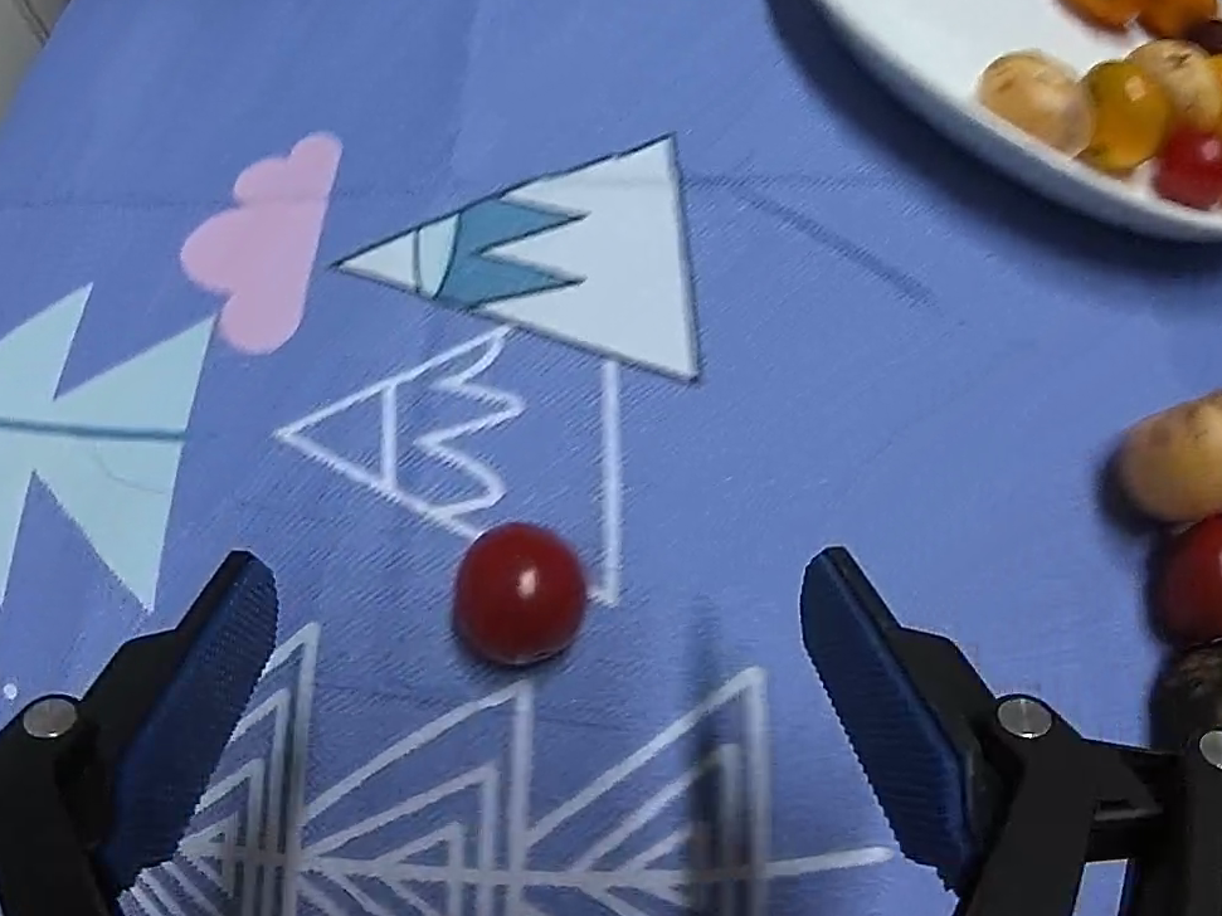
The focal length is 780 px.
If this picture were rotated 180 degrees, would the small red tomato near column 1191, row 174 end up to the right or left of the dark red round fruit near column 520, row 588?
Left

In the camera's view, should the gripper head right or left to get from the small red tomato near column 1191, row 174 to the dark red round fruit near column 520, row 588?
Left

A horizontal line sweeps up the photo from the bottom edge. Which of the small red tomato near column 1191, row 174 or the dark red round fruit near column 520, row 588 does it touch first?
The dark red round fruit

